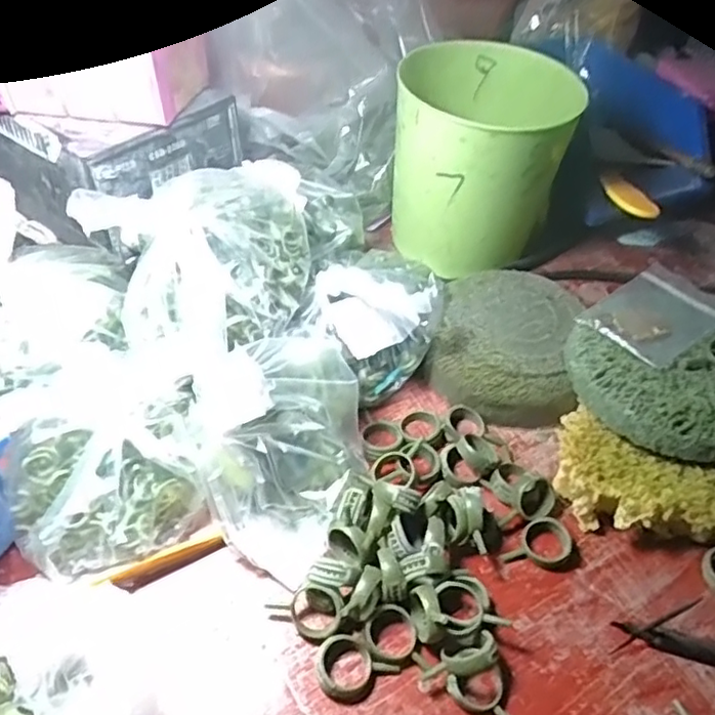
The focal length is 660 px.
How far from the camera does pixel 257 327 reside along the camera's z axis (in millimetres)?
334

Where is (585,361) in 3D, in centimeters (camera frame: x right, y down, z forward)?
(11.6, 0.2, 33.8)

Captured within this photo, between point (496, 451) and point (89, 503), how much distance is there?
0.673 feet

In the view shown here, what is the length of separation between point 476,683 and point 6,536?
8.51 inches

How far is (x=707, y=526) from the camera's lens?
0.316 meters

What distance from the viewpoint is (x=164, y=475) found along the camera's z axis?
301 millimetres

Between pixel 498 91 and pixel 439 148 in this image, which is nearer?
pixel 439 148

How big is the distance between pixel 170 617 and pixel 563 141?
0.339m

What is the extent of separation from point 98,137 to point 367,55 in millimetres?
194

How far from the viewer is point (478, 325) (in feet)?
1.240

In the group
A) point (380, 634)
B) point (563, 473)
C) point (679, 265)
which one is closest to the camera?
point (380, 634)

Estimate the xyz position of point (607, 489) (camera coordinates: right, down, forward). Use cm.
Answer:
(12.1, 6.4, 32.0)

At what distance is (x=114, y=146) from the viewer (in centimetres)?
37.4

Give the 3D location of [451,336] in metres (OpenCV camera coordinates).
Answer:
(0.053, -0.012, 0.375)

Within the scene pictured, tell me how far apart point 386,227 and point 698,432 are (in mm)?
255

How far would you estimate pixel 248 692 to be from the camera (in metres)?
0.274

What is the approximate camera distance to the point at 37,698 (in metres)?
0.224

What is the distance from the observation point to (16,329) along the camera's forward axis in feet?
1.095

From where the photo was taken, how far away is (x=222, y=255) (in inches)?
13.12

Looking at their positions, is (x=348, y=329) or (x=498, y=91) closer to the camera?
(x=348, y=329)

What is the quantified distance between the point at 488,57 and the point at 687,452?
0.950 feet

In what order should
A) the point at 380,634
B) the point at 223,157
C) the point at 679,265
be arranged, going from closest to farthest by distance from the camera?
the point at 380,634 < the point at 223,157 < the point at 679,265
